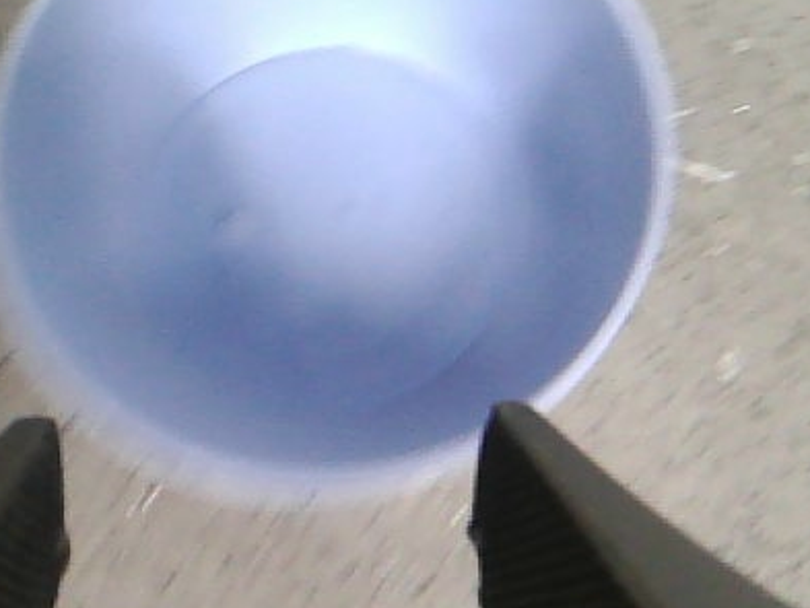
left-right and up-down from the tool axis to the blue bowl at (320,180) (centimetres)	right 1.3; down 2.2
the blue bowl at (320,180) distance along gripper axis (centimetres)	17.4
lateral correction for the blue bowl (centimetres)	right 1.3
